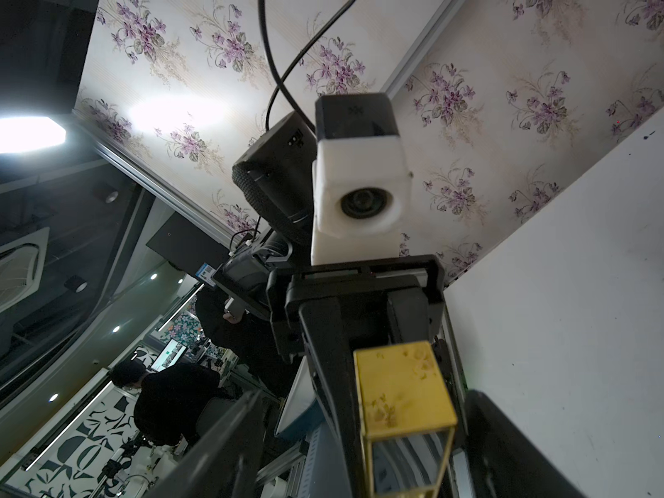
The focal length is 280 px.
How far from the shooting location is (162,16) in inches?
23.03

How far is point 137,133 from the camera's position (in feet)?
2.317

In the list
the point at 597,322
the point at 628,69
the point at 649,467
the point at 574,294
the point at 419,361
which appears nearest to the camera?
the point at 419,361

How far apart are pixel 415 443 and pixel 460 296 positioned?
58.5 cm

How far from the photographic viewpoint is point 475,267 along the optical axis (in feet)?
1.984

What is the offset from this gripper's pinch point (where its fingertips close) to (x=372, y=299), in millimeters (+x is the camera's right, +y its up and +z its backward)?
(13, 24, -56)

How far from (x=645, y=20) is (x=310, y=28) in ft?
1.980

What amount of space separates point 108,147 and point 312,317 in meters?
0.842

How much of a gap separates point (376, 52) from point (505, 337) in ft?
1.772

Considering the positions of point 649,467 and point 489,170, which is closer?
point 649,467

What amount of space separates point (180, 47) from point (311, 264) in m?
0.661

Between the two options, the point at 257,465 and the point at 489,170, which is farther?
the point at 489,170

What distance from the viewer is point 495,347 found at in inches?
17.43

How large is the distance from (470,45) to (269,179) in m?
0.547

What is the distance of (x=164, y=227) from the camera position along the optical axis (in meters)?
0.854

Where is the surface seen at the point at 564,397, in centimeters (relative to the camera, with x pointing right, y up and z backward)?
(28.5, -17.0, -31.7)

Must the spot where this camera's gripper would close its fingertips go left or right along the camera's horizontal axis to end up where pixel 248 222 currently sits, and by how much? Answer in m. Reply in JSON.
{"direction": "left", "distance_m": 0.223}

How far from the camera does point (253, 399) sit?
0.092 m

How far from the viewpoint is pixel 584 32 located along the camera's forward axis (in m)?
0.465

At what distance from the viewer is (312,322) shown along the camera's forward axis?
140 millimetres

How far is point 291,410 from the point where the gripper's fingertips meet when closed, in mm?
761

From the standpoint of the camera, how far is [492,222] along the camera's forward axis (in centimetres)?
64.2

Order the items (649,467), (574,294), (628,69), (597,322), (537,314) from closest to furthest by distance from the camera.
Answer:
(649,467)
(597,322)
(574,294)
(537,314)
(628,69)

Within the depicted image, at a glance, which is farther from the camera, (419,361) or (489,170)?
(489,170)

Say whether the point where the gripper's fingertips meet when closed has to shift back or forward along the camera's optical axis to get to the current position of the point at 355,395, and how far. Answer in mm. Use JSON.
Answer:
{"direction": "forward", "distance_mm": 22}

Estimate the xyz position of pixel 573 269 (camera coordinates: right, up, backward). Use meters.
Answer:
(0.376, -0.031, -0.399)

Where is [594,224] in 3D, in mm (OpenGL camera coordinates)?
(425, 37, -411)
